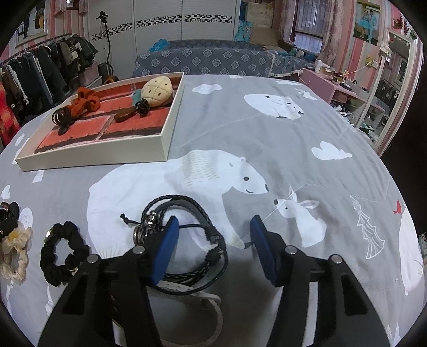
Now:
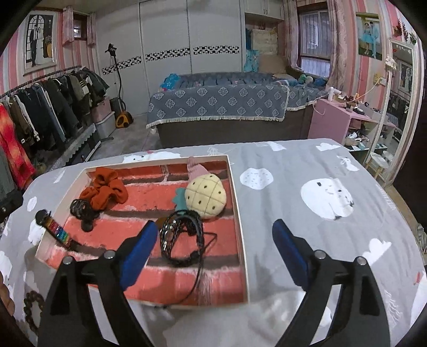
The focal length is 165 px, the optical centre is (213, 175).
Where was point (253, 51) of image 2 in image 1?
[246, 22]
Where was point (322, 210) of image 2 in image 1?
[264, 110]
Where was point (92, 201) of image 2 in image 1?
[71, 109]
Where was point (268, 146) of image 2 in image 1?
[227, 76]
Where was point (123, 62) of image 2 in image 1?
[113, 28]
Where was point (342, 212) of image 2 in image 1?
[288, 116]
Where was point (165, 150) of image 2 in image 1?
hidden
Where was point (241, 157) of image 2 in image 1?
[198, 80]
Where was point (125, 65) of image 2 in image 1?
[115, 31]
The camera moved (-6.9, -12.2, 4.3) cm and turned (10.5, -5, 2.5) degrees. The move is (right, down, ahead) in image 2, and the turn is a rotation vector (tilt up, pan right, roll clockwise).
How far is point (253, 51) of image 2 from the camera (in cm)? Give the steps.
In image 1: (246, 22)
Lens distortion: too large to triangulate
Estimated depth ≈ 259.8 cm
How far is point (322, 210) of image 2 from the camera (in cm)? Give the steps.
In image 1: (264, 110)
Lens distortion: too large to triangulate
Estimated depth ≈ 21.3 cm
